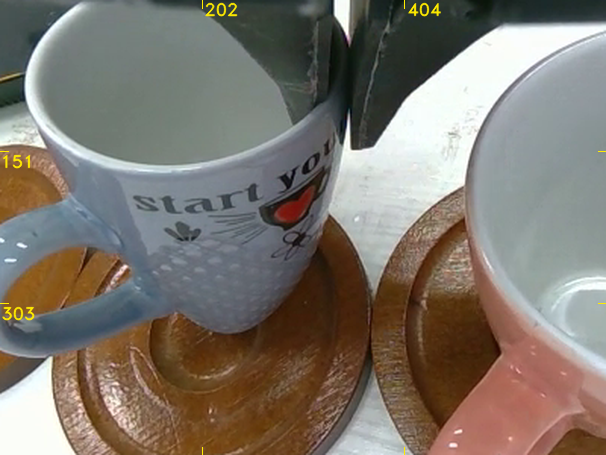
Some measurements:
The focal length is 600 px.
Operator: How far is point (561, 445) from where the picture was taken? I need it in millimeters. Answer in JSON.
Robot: {"value_mm": 157}
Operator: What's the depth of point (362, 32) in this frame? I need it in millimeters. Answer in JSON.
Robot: {"value_mm": 79}
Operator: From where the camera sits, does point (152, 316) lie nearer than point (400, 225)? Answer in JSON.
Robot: {"value": true}
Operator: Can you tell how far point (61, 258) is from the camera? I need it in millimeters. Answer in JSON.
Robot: {"value_mm": 224}
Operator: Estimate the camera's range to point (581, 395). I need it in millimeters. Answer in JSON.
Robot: {"value_mm": 91}
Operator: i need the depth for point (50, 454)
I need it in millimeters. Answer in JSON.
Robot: {"value_mm": 198}
